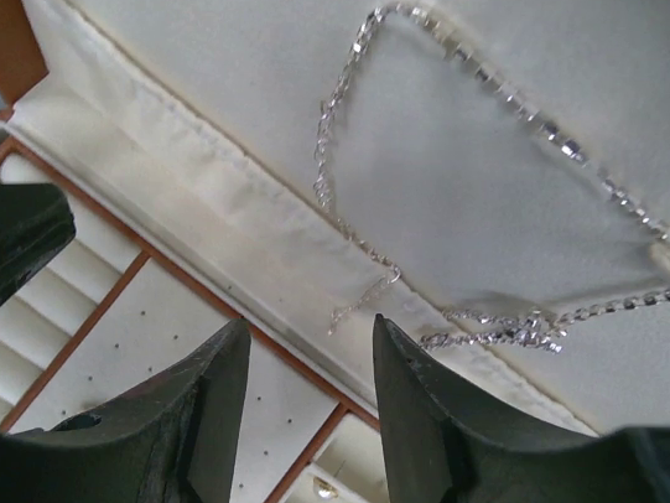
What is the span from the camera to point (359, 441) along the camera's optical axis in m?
0.19

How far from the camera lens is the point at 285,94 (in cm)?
10.3

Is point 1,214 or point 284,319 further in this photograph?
point 284,319

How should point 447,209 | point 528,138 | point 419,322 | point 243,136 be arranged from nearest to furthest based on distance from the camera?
1. point 528,138
2. point 447,209
3. point 243,136
4. point 419,322

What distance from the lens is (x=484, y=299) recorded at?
0.12 metres

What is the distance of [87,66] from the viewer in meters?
0.14

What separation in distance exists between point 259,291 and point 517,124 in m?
0.12

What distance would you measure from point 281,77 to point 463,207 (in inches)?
1.77

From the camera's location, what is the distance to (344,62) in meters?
0.09

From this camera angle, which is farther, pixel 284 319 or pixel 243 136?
pixel 284 319

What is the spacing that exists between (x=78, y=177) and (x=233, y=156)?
7.2cm

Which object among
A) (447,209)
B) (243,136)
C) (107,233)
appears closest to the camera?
(447,209)

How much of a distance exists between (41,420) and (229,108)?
13.0cm

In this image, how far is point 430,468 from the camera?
7.5 cm

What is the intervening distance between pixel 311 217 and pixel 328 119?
0.04 m

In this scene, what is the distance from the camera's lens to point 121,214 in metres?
0.17

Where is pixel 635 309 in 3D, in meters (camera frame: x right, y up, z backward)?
(0.055, -0.011, -0.090)

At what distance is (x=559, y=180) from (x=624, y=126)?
0.048 ft

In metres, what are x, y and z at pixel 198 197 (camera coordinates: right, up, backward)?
(-0.048, 0.019, -0.172)

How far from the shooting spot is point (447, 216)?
103mm

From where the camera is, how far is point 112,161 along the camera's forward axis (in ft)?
0.56

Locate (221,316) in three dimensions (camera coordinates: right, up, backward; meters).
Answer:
(-0.042, -0.024, -0.176)

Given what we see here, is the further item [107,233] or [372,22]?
[107,233]
